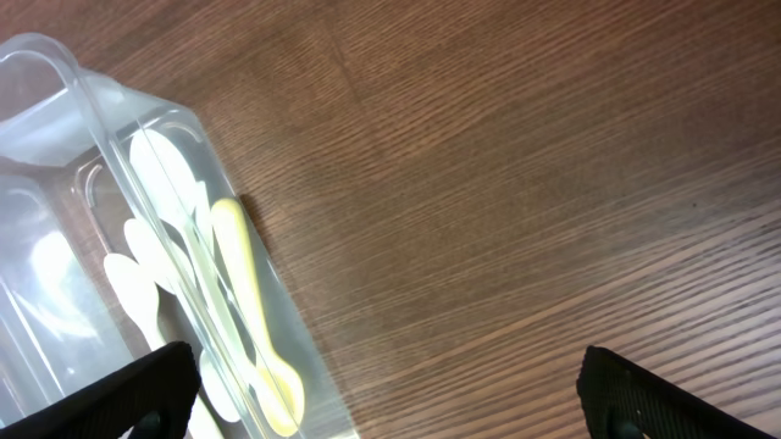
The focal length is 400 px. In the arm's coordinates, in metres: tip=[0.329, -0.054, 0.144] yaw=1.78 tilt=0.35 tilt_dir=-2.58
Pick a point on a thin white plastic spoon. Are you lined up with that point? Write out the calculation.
Thin white plastic spoon: at (134, 288)
Spot straight below the gripper: (418, 249)
Offset right in the picture ≈ -0.188 m
Offset up in the picture ≈ -0.031 m
Picture right, in the arm's axes = (cos(yaw), sin(yaw)) = (cos(1.78), sin(1.78)) = (-0.208, 0.978)
Picture up, in the arm's axes = (-sin(yaw), cos(yaw)) = (-0.978, -0.208)
Move = offset right · picture right + offset up · picture up = -0.188 · (-0.208, 0.978) + (-0.031) · (-0.978, -0.208) = (0.069, -0.177) m
Goal = tip + move = (0.329, -0.054) + (0.069, -0.177) = (0.398, -0.231) m
Length of the move = √(0.069² + (-0.177)²) = 0.190 m
Lined up (within 0.02 m)? 0.190 ≥ 0.02, so no
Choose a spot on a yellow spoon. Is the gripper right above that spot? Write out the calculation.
Yellow spoon: at (283, 406)
Spot straight below the gripper: (418, 249)
Offset right in the picture ≈ -0.083 m
Offset up in the picture ≈ -0.103 m
Picture right, in the arm's axes = (cos(yaw), sin(yaw)) = (cos(1.78), sin(1.78)) = (-0.208, 0.978)
Picture up, in the arm's axes = (-sin(yaw), cos(yaw)) = (-0.978, -0.208)
Move = offset right · picture right + offset up · picture up = -0.083 · (-0.208, 0.978) + (-0.103) · (-0.978, -0.208) = (0.118, -0.060) m
Goal = tip + move = (0.329, -0.054) + (0.118, -0.060) = (0.447, -0.114) m
Length of the move = √(0.118² + (-0.060)²) = 0.132 m
Lined up (within 0.02 m)? 0.132 ≥ 0.02, so no
